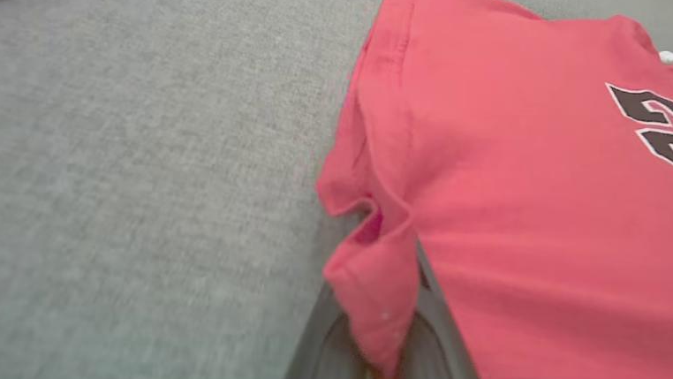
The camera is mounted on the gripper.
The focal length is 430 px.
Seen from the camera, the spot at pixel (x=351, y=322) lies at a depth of 7.2 cm.
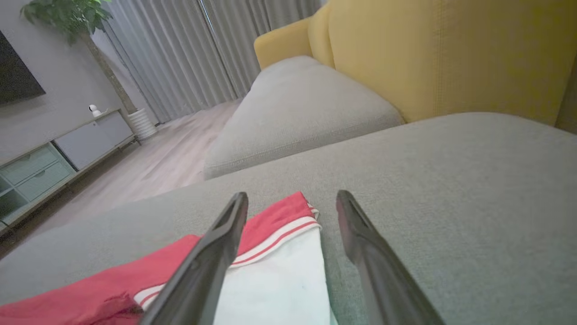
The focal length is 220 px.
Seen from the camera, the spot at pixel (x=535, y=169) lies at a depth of 21.0 cm.
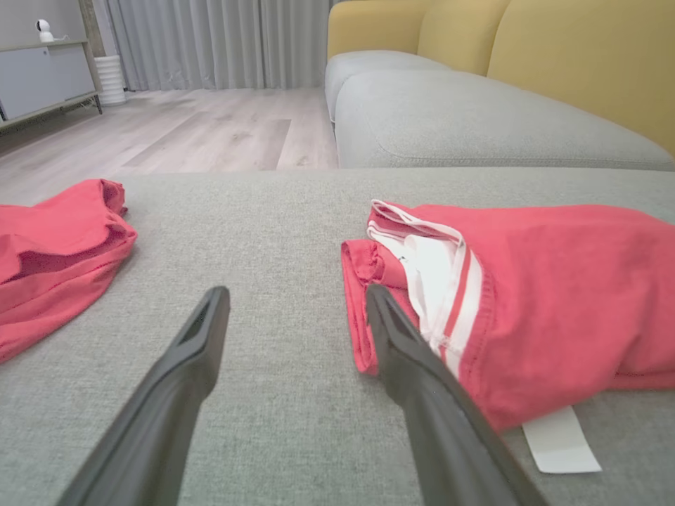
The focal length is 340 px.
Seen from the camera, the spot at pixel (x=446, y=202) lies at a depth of 32.1 cm.
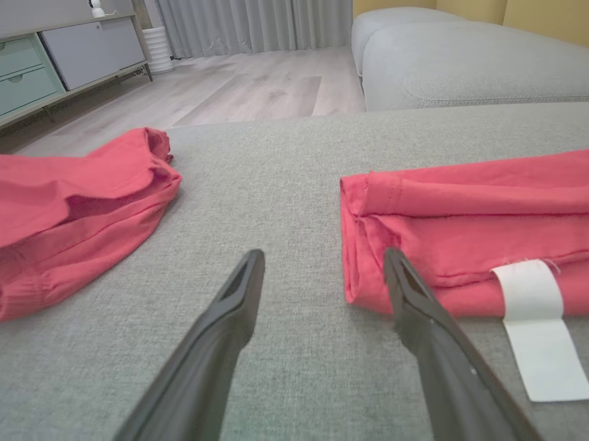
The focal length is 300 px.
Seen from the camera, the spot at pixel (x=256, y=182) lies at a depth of 24.8 cm.
